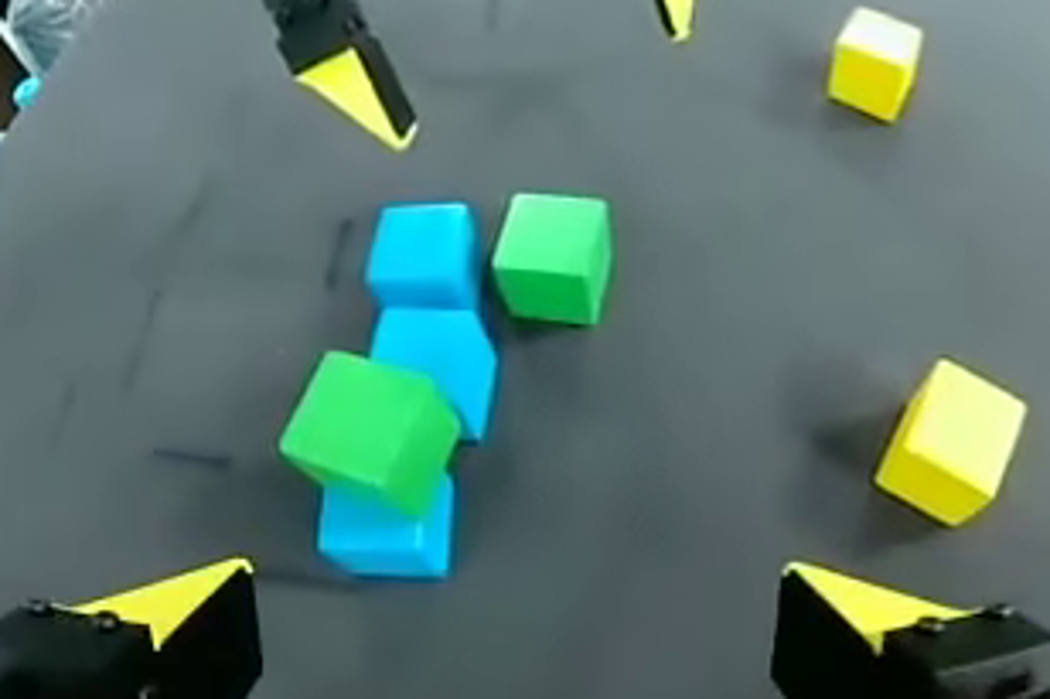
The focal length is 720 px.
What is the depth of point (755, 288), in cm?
23.1
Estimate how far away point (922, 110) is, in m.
0.257
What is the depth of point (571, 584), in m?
0.193
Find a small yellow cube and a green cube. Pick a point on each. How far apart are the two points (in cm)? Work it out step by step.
Small yellow cube: pixel (877, 49), depth ≈ 23.6 cm
Green cube: pixel (369, 431), depth ≈ 16.4 cm
Offset in the image plane ≈ 21.5 cm
Depth offset = 23.6 − 16.4 = 7.2 cm
Straight-line distance = √(offset in the image plane² + depth offset²) = √(21.5² + 7.2²) = 22.7 cm
